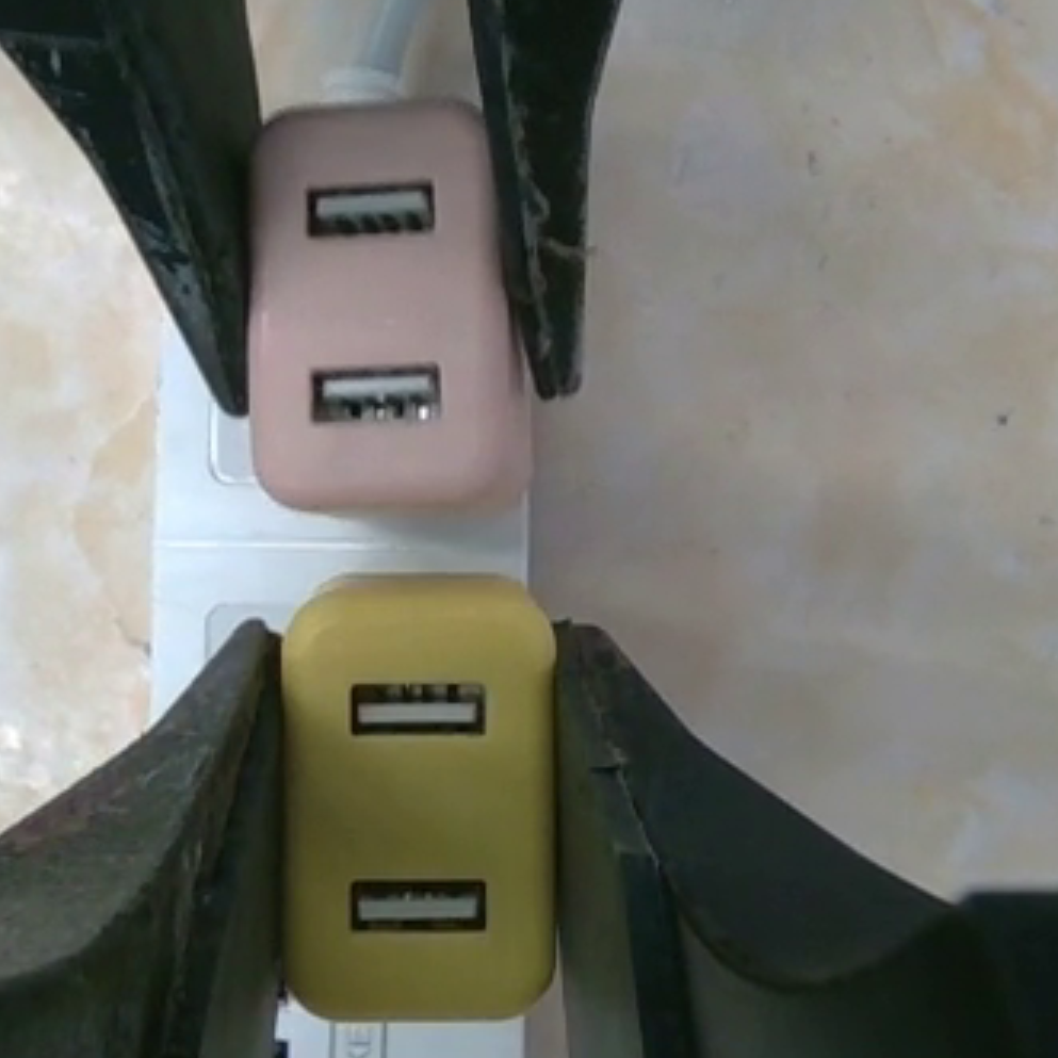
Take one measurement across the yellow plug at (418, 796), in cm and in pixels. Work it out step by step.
True size ≈ 4.0 cm
Edge pixels: (418, 576), (418, 1018)
Size in the image = 1018 - 576 = 442 px
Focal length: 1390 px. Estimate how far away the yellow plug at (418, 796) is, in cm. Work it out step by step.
Depth = focal length · true size / size in the image = 1390 · 4.0 / 442 = 12.6 cm
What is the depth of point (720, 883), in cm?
7.9
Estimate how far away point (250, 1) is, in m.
0.211
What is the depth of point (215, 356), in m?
0.137
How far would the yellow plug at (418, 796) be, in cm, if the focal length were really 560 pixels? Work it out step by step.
Depth = focal length · true size / size in the image = 560 · 4.0 / 442 = 5.1 cm
